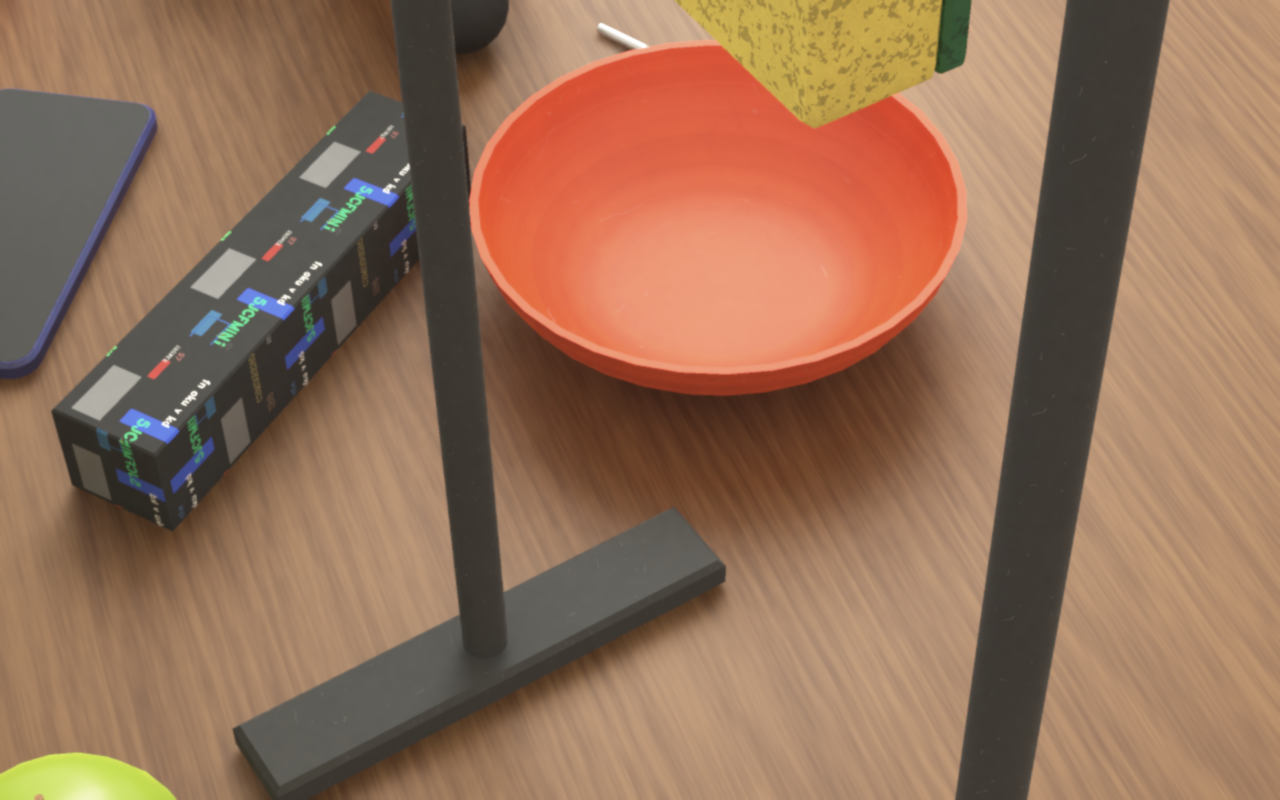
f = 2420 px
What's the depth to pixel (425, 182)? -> 60.5 centimeters
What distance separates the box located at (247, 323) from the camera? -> 81.1 centimeters
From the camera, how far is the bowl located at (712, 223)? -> 89.2 centimeters
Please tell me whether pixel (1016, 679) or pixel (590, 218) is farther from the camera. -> Pixel (590, 218)
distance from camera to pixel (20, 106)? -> 93.8 centimeters
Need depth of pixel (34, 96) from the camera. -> 94.2 centimeters
